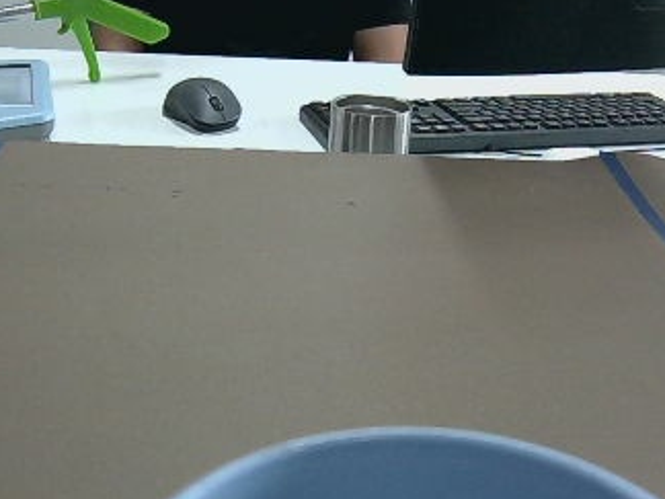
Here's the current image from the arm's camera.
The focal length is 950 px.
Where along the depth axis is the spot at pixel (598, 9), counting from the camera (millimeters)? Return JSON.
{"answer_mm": 713}
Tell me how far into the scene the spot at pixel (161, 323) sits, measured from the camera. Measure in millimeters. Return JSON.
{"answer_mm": 410}
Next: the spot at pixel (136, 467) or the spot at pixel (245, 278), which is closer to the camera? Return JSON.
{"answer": "spot at pixel (136, 467)"}
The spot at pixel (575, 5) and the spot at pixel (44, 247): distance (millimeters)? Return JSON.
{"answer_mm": 436}
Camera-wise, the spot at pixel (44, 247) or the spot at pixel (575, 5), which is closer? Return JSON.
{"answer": "spot at pixel (44, 247)"}
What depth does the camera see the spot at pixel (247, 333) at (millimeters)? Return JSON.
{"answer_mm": 405}
